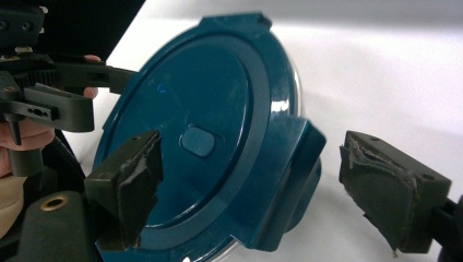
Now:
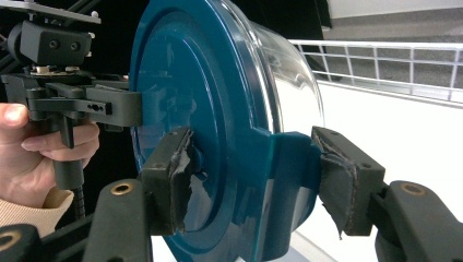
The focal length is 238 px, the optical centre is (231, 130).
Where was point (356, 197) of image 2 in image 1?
on the gripper
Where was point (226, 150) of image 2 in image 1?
moved
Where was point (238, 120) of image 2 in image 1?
moved
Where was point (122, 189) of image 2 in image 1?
on the gripper
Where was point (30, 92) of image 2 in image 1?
out of view
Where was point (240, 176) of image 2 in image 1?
on the gripper
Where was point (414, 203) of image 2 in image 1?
on the gripper
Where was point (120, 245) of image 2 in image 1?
on the gripper
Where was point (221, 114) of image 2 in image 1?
moved
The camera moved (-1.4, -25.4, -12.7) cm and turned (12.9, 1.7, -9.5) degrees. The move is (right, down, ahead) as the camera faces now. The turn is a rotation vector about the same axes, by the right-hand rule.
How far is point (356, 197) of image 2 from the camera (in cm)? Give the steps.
In image 1: it moves with the camera, so can't triangulate
Estimated depth ~ 6.7 cm
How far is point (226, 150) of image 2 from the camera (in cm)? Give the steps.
In image 1: it moved, so can't triangulate
Estimated depth ~ 8.9 cm
